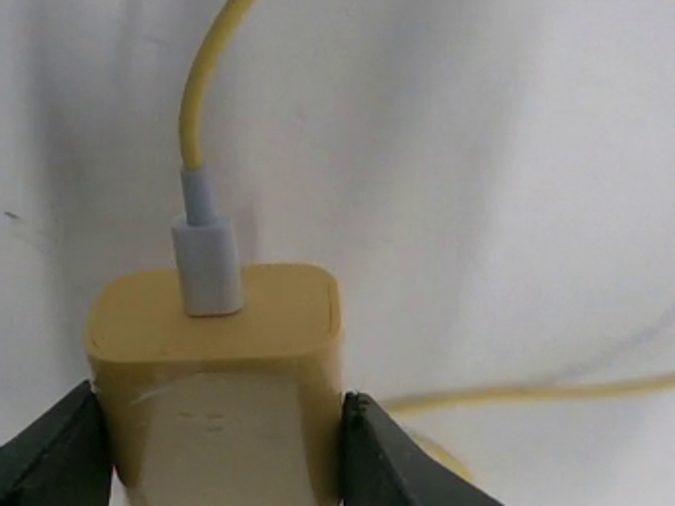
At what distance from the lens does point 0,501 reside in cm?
8.3

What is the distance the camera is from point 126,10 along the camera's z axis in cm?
14.1

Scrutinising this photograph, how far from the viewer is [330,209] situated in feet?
0.570

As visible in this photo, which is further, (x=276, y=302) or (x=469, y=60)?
(x=469, y=60)

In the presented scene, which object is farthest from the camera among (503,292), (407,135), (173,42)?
(503,292)

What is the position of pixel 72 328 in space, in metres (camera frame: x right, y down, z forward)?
(-0.062, 0.017, 0.175)

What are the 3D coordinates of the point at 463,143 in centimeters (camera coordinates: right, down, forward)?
(2.7, -2.3, 17.2)

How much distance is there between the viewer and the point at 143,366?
0.387 feet

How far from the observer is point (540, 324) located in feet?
0.681

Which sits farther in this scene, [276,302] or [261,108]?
[261,108]

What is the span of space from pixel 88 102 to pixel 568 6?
96mm

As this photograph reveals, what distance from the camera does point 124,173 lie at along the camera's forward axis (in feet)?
0.517

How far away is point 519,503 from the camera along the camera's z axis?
0.251 metres

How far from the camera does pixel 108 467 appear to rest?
12.9cm

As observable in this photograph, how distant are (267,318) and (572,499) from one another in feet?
0.563

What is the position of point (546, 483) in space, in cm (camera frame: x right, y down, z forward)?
(6.6, 7.3, 24.7)

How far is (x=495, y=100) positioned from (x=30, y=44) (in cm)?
9.3

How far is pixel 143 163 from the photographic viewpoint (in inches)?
6.20

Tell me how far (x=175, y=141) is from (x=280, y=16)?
0.032m

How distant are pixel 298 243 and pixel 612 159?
73 mm

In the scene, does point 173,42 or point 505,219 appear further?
point 505,219

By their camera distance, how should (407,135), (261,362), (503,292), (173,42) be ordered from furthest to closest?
(503,292), (407,135), (173,42), (261,362)

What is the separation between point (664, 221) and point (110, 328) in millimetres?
138
